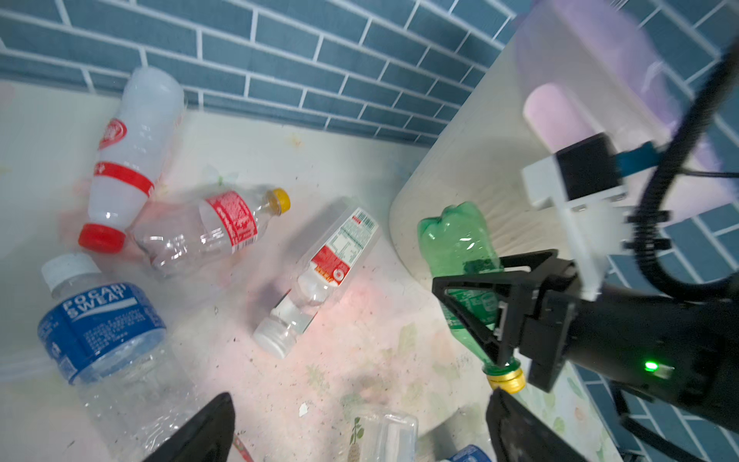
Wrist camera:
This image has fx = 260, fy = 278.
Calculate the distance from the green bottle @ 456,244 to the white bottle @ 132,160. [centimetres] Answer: 32.4
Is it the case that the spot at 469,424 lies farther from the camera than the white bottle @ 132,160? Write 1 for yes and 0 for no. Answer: 1
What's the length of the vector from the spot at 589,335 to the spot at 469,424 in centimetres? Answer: 27.1
